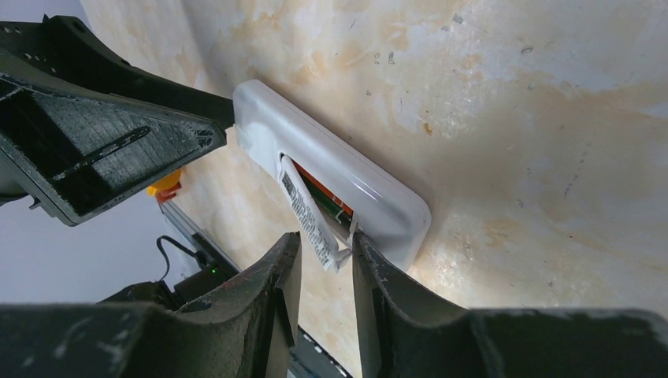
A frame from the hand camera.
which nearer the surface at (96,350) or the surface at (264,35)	the surface at (96,350)
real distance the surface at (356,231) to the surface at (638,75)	101 millimetres
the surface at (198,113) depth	218 millimetres
